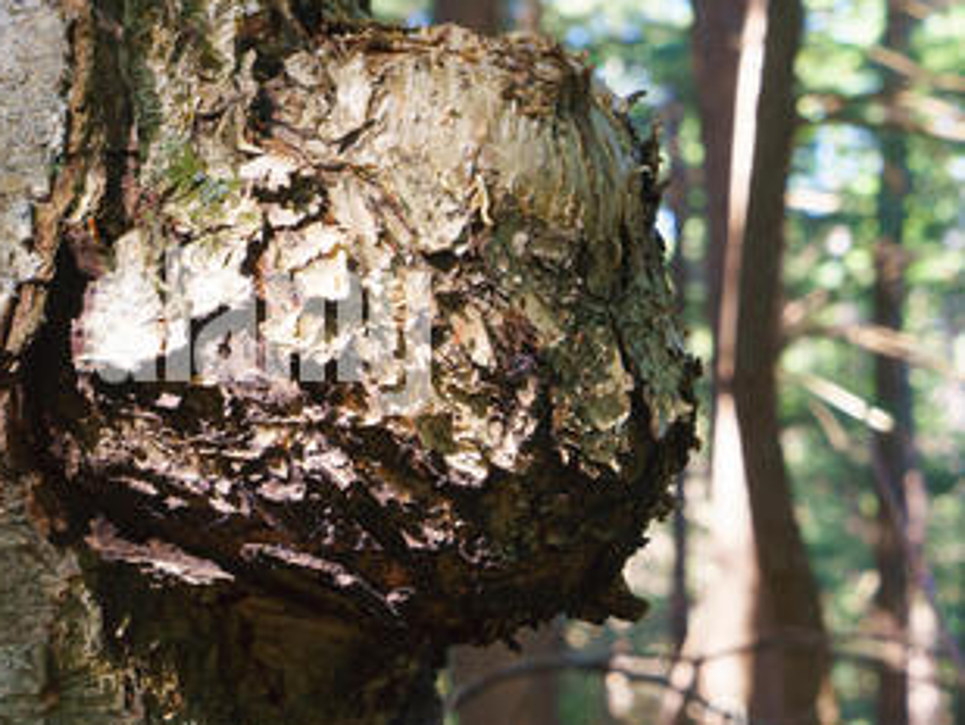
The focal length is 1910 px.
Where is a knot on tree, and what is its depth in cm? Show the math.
Location: (373, 342)
Opposite edges: (17, 404), (666, 292)
Apparent span = sqrt((666 - 17)^2 + (404 - 292)^2) = 659 px
Physical span: about 24.0 cm
Depth = focal length * physical span / apparent span = 1910 * 24.0 / 659 = 69.6 cm
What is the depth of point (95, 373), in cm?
68.6
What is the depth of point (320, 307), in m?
0.677
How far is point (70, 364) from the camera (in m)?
0.694
